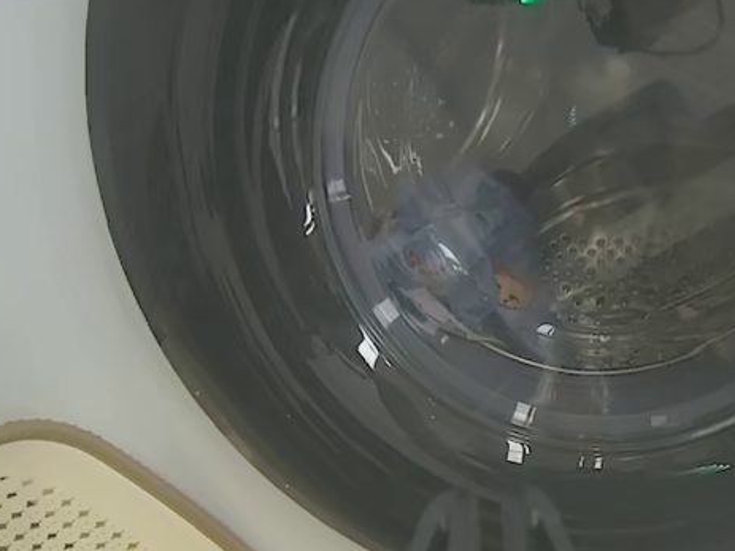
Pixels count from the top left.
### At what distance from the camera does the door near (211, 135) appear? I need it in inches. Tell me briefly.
15.7 inches from the camera.

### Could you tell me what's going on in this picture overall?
A front-loading washing machine fills most of the view, with a dark ring around its round, see-through door. Through it you can see a perforated drum holding a bundled bluish-grey item with orange patches. The corner of a cream-coloured basket with small holes pokes in at the lower left, and the tips of a gripper show at the bottom.

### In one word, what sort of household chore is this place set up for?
Laundry

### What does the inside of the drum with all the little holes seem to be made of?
Shiny metal

